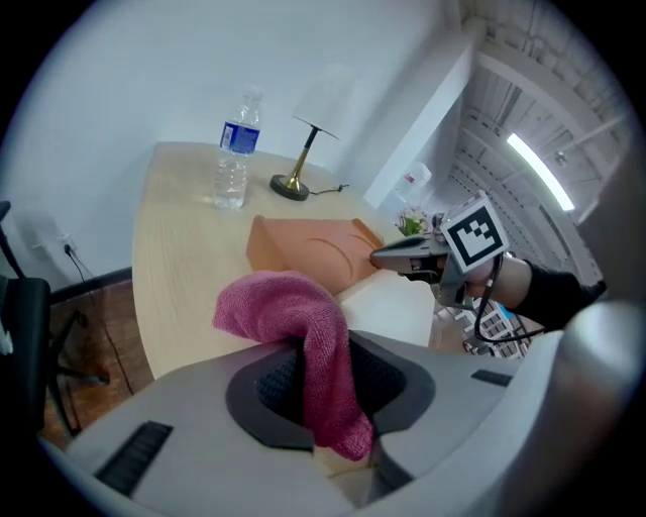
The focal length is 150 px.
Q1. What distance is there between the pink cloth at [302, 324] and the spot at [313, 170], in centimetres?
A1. 92.7 centimetres

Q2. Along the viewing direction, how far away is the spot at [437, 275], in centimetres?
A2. 19.2 centimetres

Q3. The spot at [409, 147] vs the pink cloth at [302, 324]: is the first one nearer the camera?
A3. no

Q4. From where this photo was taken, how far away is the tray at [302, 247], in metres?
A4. 0.201 metres

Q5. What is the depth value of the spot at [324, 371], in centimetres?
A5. 7.8 centimetres

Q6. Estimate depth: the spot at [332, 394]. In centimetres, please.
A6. 7.9 centimetres

